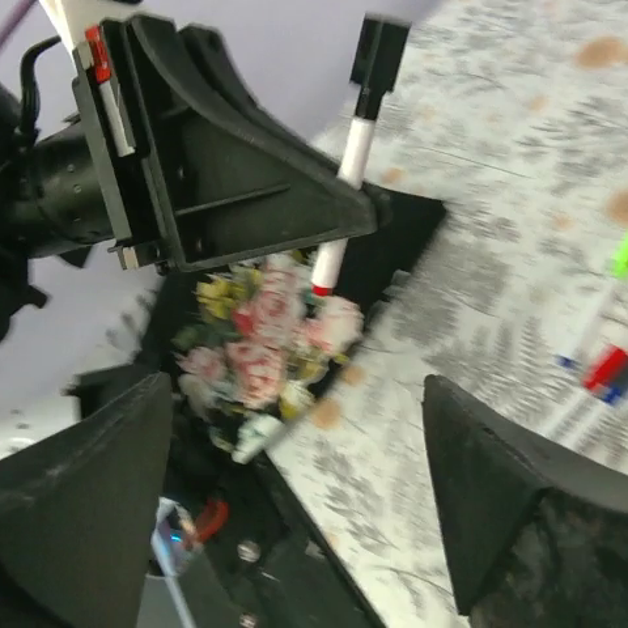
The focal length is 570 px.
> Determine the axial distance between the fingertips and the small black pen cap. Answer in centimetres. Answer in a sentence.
That'd be 10.6 cm.
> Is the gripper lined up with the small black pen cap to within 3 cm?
no
